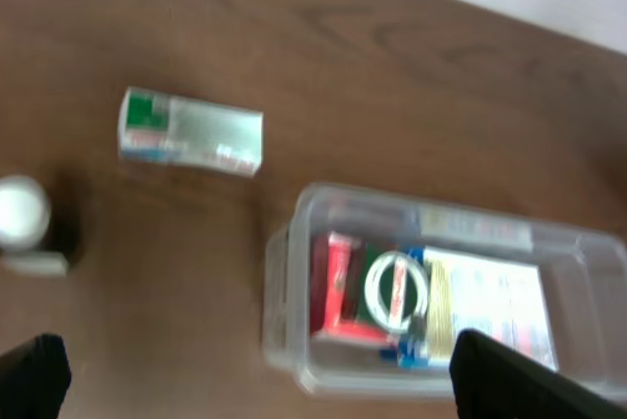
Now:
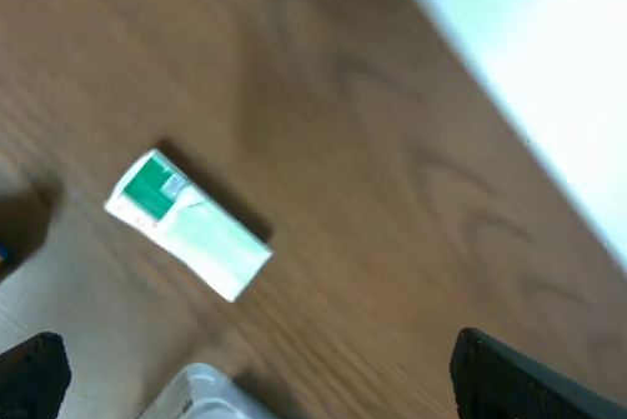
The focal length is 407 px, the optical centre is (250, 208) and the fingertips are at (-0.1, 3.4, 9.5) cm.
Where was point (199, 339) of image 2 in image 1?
[259, 218]
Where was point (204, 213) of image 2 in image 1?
[194, 108]
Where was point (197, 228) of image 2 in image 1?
[197, 120]
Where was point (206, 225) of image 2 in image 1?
[202, 116]
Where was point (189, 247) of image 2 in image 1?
[202, 140]
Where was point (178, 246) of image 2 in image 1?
[193, 147]
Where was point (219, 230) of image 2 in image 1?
[213, 114]
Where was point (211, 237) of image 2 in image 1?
[212, 122]
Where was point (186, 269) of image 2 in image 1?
[211, 172]
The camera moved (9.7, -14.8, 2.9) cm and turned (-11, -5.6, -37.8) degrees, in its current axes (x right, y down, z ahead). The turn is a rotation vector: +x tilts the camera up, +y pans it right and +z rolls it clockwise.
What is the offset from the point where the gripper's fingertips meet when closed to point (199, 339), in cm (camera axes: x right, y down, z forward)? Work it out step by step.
In image 1: (259, 218)
Lens distortion: small
Corrected for the turn = (259, 218) rotated by (11, 5.6, 37.8) degrees = (314, 161)
Shift in y = 161 - 339 = -178 px
Pixels from centre = 161 - 208 = -47 px
Depth = (focal length * move down - pixels from centre * move ahead) / shift = (407 * (-14.8) - (-47) * 2.9) / (-178) = (-6023.6 - (-136.3)) / (-178) = -5887.3 / (-178) = 33.1 cm
Right of the camera = (x - centre x) * depth / focal length = (199 - 250) * 33.1 / 407 = -4.1 cm
Down from the camera = (y - centre y) * depth / focal length = (339 - 208) * 33.1 / 407 = 10.7 cm
Offset = (right, down, depth) - fingertips = (-4.1, 10.7, 33.1) - (-0.1, 3.4, 9.5) = (-4.0, 7.3, 23.6) cm
Is that point where the fingertips would close? no
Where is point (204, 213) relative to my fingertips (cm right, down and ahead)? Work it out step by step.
In image 1: (194, 108)
Lens distortion: small
Corrected for the turn = (194, 108) rotated by (11, 5.6, 37.8) degrees = (333, 24)
Shift in y = 24 - 213 = -189 px
Pixels from centre = 24 - 208 = -184 px
Depth = (focal length * move down - pixels from centre * move ahead) / shift = (407 * (-14.8) - (-184) * 2.9) / (-189) = (-6023.6 - (-533.6)) / (-189) = -5490 / (-189) = 29.0 cm
Right of the camera = (x - centre x) * depth / focal length = (204 - 250) * 29.0 / 407 = -3.3 cm
Down from the camera = (y - centre y) * depth / focal length = (213 - 208) * 29.0 / 407 = 0.4 cm
Offset = (right, down, depth) - fingertips = (-3.3, 0.4, 29.0) - (-0.1, 3.4, 9.5) = (-3.2, -3.0, 19.5) cm
Is that point where the fingertips would close? no
